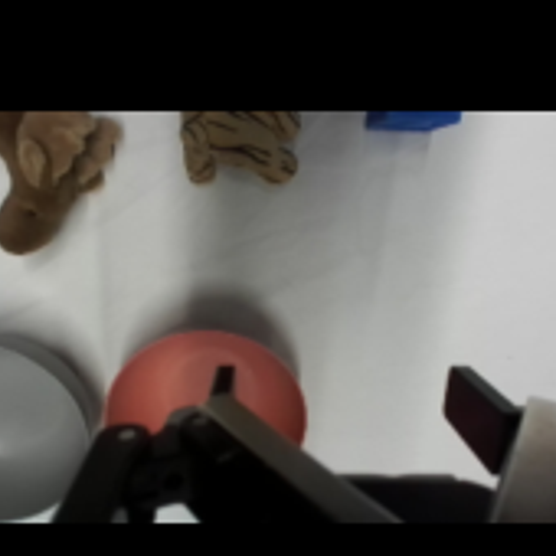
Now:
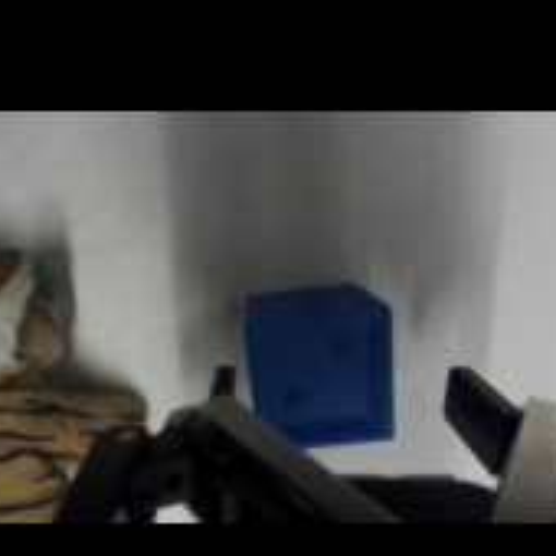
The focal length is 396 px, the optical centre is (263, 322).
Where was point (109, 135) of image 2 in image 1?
out of view
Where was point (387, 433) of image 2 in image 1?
[449, 121]
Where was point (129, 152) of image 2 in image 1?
out of view
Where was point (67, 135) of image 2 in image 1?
out of view
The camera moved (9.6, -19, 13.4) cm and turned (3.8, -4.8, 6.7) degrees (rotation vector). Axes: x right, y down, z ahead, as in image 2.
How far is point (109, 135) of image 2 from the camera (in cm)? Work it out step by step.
In image 1: out of view, so can't triangulate
Estimated depth ≈ 17.2 cm
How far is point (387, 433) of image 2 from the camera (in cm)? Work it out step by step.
In image 1: (449, 121)
Lens distortion: small
Without the rotation = (449, 121) rotated by (-3.8, 4.8, -6.7) degrees = (460, 123)
Disparity in y = 123 - 433 = -310 px
Pixels from centre = 123 - 322 = -199 px
Depth = (focal length × move down - pixels from centre × move ahead) / disparity = (396 × (-19) - (-199) × 13.4) / (-310) = (-7524 - (-2666.6)) / (-310) = -4857.4 / (-310) = 15.7 cm
